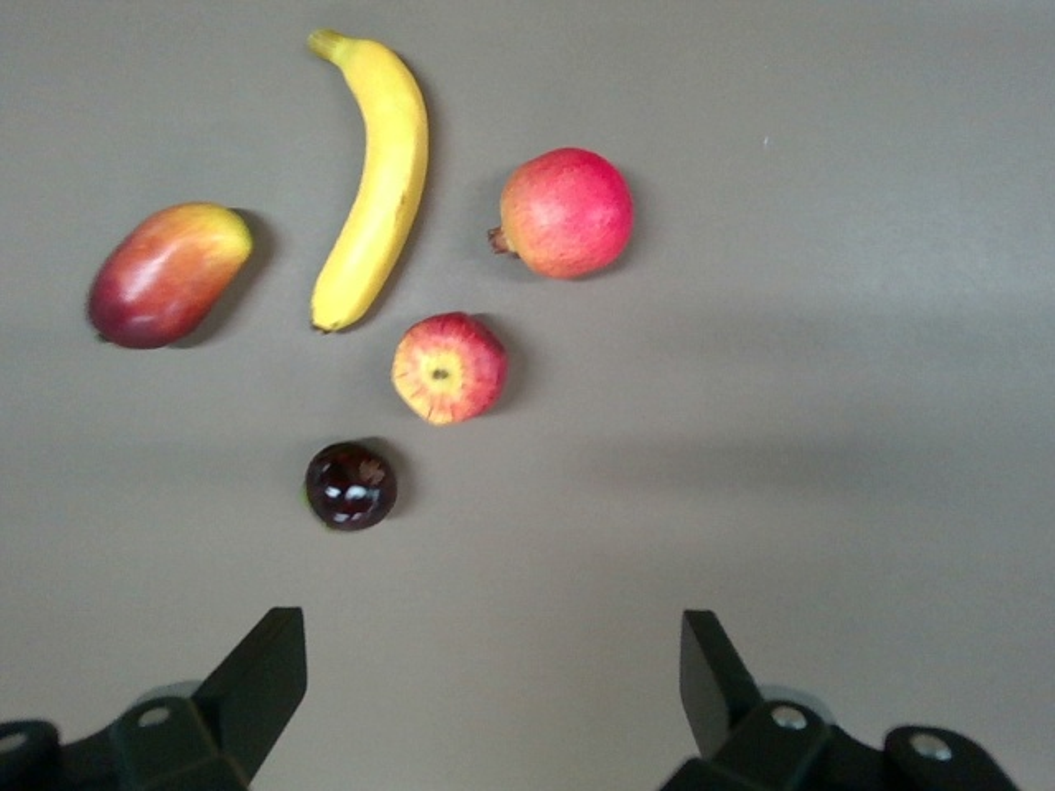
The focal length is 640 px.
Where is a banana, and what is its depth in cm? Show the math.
Location: (371, 175)
Endpoints: (367, 39), (371, 305)
Apparent span = √((371 − 367)² + (305 − 39)²) = 266 px
Physical span ≈ 16.3 cm
Distance from the camera = focal length × physical span ÷ apparent span = 640 × 16.3 ÷ 266 = 39.2 cm
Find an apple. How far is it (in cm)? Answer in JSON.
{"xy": [449, 368], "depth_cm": 38.0}
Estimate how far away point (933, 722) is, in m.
0.458
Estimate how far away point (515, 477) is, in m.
0.453
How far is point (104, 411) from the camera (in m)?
0.469
